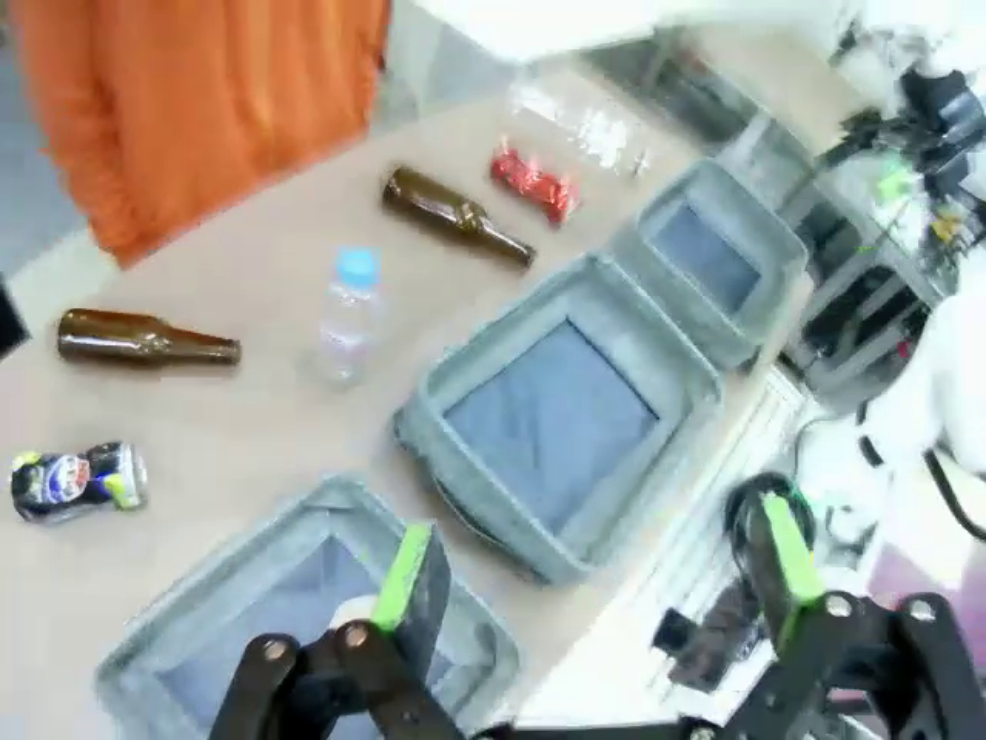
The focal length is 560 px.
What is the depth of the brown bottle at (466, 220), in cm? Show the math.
Actual span ≈ 19.5 cm
Edge pixels: (387, 181), (534, 254)
Apparent span = sqrt((534 - 387)^2 + (254 - 181)^2) = 164 px
Depth = focal length * actual span / apparent span = 560 * 19.5 / 164 = 66.6 cm
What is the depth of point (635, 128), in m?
0.900
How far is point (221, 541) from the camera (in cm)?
42.5
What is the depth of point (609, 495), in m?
0.547
